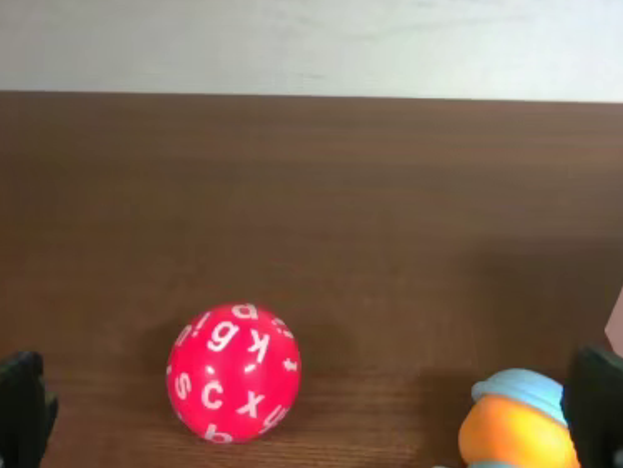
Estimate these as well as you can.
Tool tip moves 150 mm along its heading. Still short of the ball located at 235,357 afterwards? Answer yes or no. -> No.
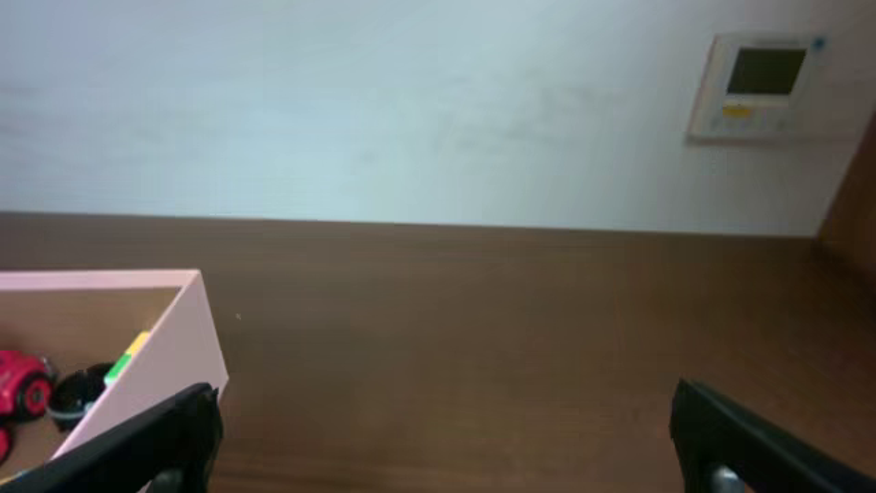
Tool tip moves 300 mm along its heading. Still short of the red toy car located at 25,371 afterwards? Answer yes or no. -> No.
